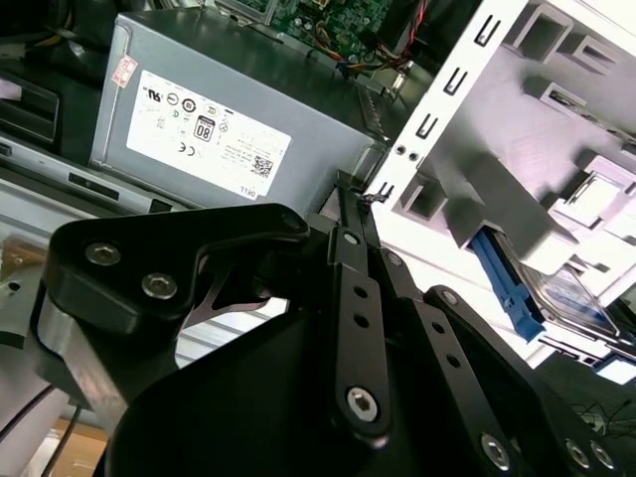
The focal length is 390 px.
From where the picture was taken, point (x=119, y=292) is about 2.7 in away.
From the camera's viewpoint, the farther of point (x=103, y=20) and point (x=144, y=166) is point (x=103, y=20).
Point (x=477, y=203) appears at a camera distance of 14.7 in.
